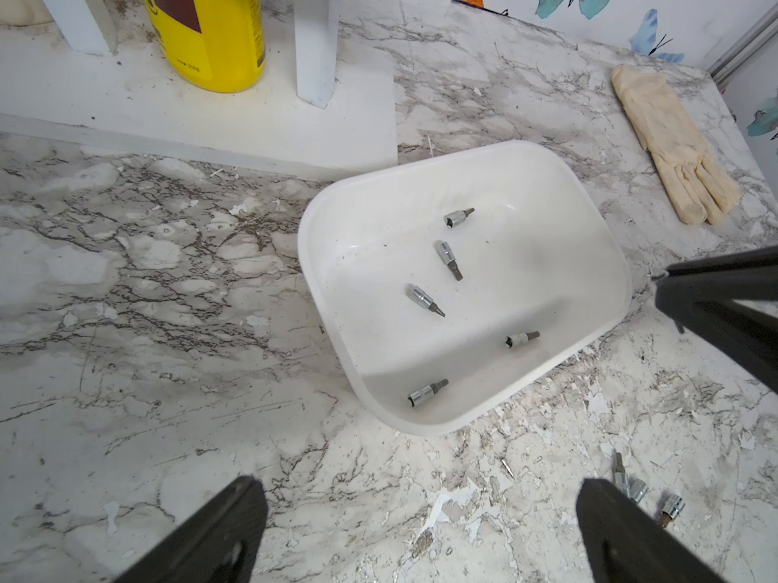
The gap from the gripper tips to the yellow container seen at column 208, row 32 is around 11 inches.
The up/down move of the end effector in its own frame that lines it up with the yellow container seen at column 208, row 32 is 5 inches up.
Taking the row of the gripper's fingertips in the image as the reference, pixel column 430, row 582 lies below it.
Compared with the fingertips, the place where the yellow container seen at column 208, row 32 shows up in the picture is higher.
